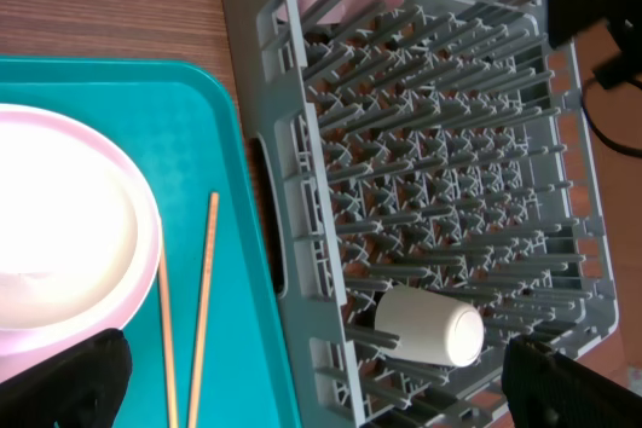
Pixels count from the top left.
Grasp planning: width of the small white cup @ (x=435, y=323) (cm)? The breadth of the small white cup @ (x=435, y=323) is about 6.4cm.
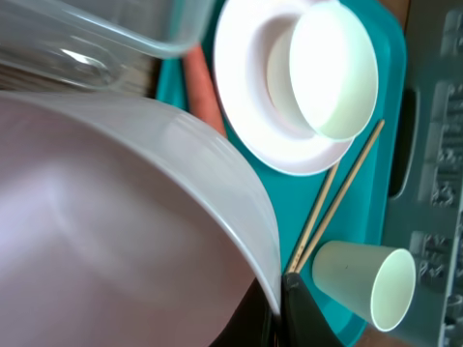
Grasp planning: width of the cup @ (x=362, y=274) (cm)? The breadth of the cup @ (x=362, y=274) is about 6.9cm.
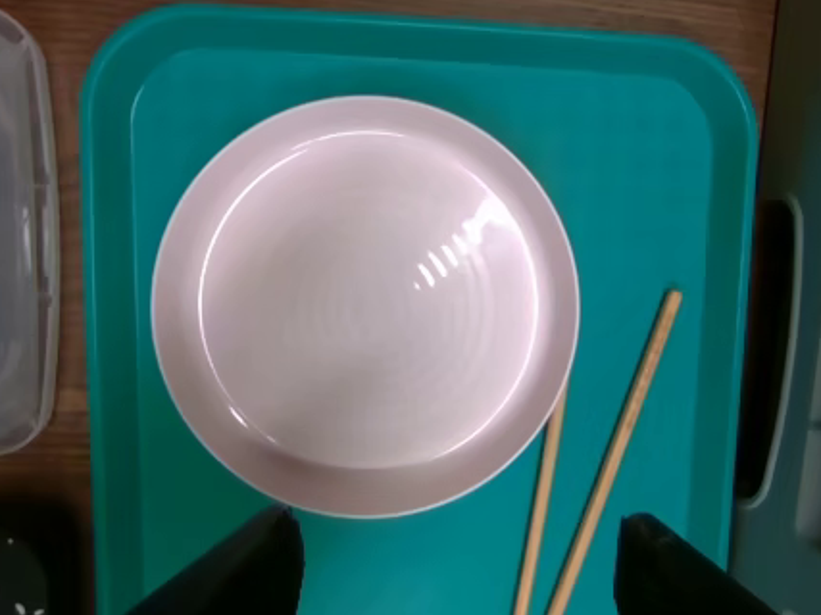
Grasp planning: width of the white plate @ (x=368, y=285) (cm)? The breadth of the white plate @ (x=368, y=285) is about 18.5cm.
